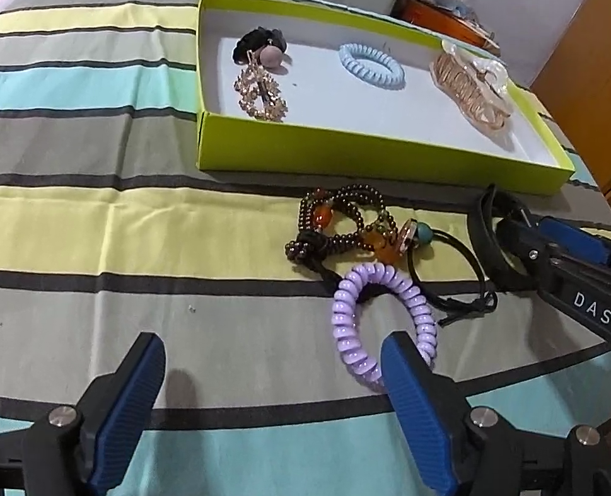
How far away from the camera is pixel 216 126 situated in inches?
6.25

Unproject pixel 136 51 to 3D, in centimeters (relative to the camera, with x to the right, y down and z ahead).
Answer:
(-11.2, -13.3, 21.9)

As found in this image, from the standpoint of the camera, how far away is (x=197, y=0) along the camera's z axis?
0.282 m

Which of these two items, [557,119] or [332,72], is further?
[557,119]

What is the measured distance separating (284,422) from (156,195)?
0.112 metres

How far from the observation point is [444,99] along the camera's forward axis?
0.966ft

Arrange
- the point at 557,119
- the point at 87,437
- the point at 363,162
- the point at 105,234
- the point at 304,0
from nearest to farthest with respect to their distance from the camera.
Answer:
the point at 87,437
the point at 105,234
the point at 363,162
the point at 304,0
the point at 557,119

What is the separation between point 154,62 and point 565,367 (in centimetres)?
31.9

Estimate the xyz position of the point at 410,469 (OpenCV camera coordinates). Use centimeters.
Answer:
(4.3, 8.8, 13.3)

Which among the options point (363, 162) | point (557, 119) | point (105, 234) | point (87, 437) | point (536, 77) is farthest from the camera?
point (536, 77)

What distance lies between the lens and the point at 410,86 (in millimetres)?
288

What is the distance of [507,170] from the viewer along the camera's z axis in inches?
8.89

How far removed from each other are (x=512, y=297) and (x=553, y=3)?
4.864 ft

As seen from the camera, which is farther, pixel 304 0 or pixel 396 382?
pixel 304 0

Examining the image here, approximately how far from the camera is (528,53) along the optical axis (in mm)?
1199

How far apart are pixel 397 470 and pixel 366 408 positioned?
2.9cm

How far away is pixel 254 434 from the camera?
126 mm

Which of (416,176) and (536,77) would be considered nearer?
(416,176)

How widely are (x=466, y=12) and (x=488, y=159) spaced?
127.7cm

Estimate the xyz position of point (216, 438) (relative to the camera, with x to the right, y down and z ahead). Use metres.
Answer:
(-0.030, 0.067, 0.121)

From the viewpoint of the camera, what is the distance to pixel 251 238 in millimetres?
169

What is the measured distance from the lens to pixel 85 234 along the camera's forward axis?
0.144 m

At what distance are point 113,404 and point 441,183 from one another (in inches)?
8.45
